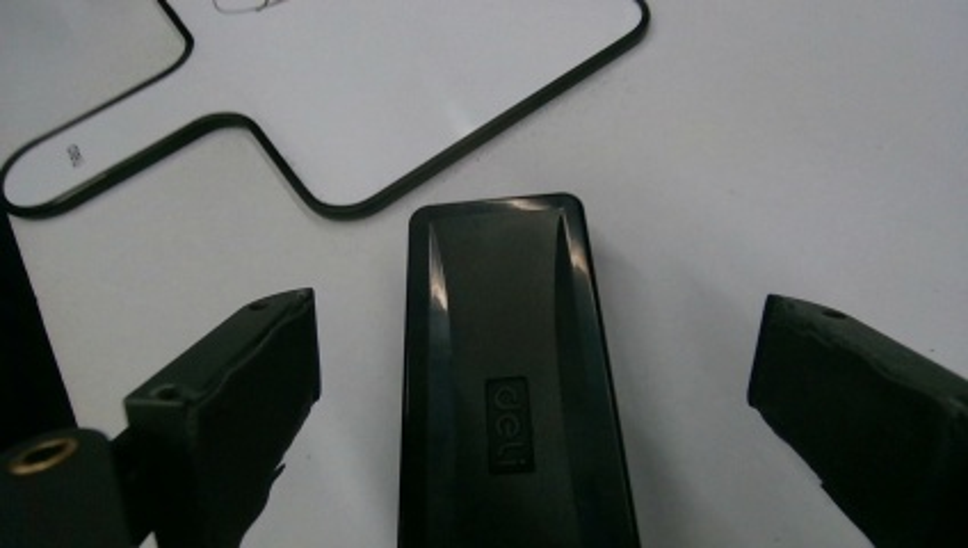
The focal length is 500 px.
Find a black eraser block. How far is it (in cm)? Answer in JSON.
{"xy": [512, 464], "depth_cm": 10.4}
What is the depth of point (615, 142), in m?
0.175
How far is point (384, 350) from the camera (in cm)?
14.9
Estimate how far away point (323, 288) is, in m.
0.161
